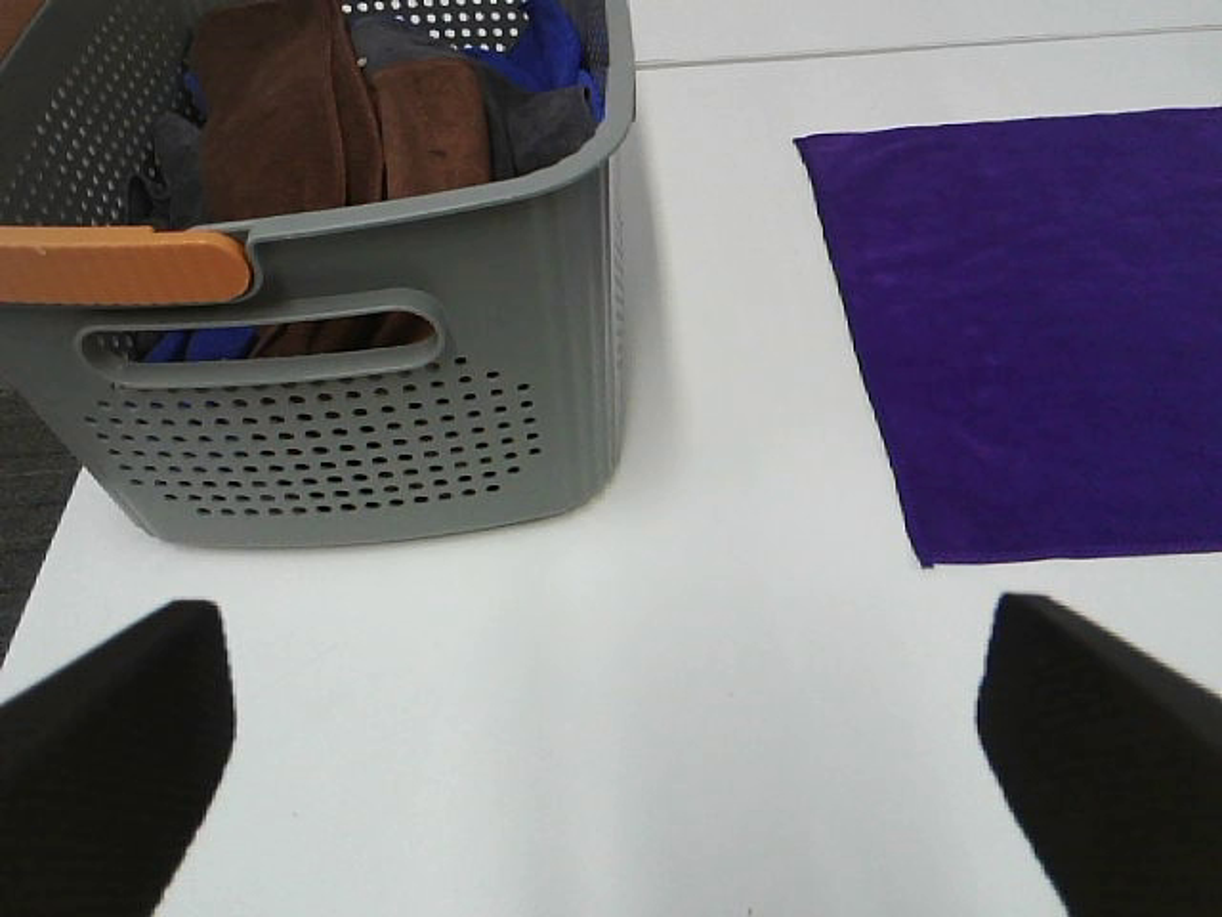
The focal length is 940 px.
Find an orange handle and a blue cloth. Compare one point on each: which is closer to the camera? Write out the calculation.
Orange handle: pixel (115, 264), depth ≈ 28.3 cm
Blue cloth: pixel (556, 39), depth ≈ 54.3 cm
Depths: 28.3 < 54.3
Answer: orange handle
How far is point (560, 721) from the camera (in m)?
0.377
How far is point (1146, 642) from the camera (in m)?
0.384
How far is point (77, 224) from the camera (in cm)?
43.8
